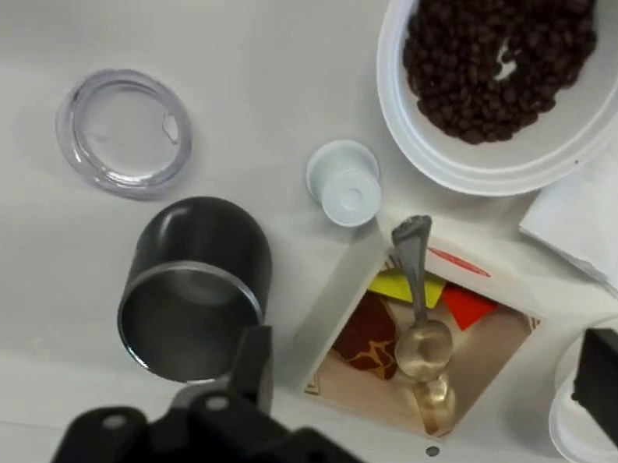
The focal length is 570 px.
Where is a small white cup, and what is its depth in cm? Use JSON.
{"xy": [344, 172], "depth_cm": 34.8}
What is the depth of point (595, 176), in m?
0.393
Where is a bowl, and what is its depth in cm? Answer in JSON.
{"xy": [500, 168], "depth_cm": 35.5}
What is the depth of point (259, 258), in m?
0.362
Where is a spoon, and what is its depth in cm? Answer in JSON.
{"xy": [424, 348], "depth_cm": 45.2}
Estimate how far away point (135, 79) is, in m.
0.353
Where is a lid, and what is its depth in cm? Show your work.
Position in the image: (122, 123)
Opposite edges: (91, 183), (159, 83)
Apparent size = √((159 − 91)² + (183 − 83)²) = 121 px
Actual size ≈ 8.3 cm
Depth = focal length × actual size ÷ apparent size = 570 × 8.3 ÷ 121 = 39.1 cm
